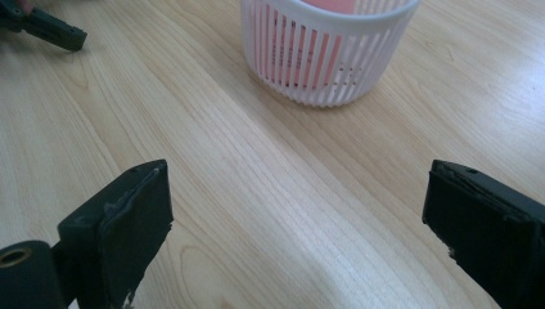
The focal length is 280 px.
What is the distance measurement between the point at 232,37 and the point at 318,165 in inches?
6.23

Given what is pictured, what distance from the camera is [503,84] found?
247 millimetres

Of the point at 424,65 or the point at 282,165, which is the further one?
the point at 424,65

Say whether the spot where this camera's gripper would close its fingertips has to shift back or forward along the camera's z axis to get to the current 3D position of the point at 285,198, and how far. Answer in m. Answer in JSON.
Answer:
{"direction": "forward", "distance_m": 0.081}

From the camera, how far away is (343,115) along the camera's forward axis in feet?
0.749

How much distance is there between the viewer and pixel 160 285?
167 mm

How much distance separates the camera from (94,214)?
0.061 m

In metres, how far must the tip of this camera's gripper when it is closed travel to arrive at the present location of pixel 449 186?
0.053

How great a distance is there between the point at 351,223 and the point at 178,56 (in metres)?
0.212

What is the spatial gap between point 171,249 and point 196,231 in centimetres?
1.8

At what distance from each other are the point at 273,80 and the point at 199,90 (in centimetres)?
6.6

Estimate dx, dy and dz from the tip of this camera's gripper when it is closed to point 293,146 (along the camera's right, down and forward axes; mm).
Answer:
(8, -15, 102)

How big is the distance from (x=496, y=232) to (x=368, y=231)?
12.0 centimetres

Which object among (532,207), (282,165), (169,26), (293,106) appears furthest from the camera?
(169,26)

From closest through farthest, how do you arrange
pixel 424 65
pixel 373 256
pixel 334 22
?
pixel 334 22 → pixel 373 256 → pixel 424 65

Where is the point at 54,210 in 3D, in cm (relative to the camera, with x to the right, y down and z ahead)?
(-14.9, 3.8, 19.0)

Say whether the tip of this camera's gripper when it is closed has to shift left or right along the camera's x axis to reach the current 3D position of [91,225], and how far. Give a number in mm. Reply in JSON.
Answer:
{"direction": "left", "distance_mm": 46}

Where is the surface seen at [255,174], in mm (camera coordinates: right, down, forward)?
(-12, 14, 202)

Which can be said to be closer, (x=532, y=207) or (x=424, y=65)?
(x=532, y=207)

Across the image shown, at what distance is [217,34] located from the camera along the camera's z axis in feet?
0.907

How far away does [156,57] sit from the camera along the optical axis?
0.857 feet

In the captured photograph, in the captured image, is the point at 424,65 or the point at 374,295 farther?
the point at 424,65

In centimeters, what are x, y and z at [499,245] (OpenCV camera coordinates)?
(5.5, 2.2, 6.7)

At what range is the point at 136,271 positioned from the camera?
0.233 ft

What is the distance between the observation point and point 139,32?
10.94 inches

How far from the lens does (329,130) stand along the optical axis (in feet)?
0.724

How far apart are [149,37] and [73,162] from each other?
5.57 inches
